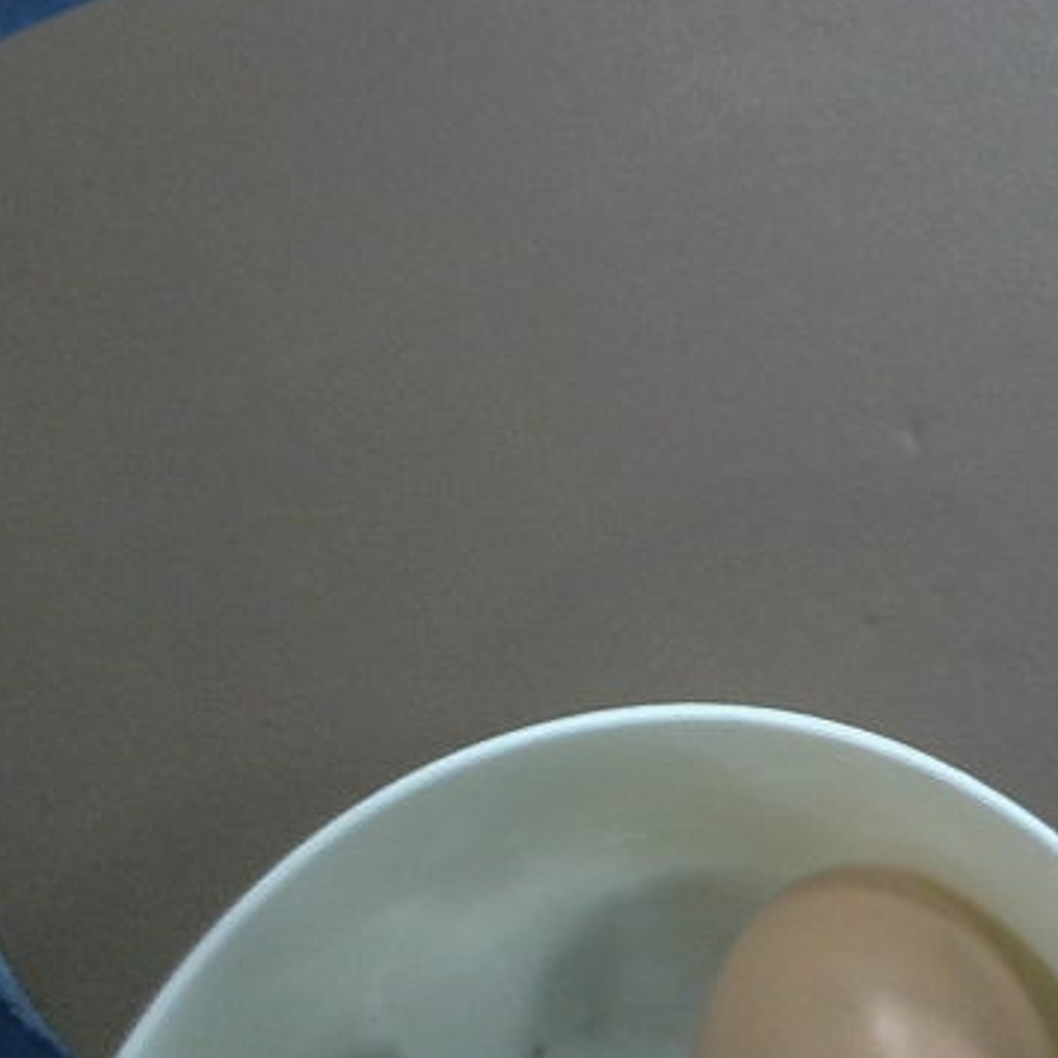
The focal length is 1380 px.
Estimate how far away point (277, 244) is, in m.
0.212
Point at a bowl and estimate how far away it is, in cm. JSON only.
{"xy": [689, 718], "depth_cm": 16.4}
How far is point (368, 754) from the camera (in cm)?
18.5
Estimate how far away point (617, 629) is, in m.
0.194
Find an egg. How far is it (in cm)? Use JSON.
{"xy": [869, 988], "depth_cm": 15.1}
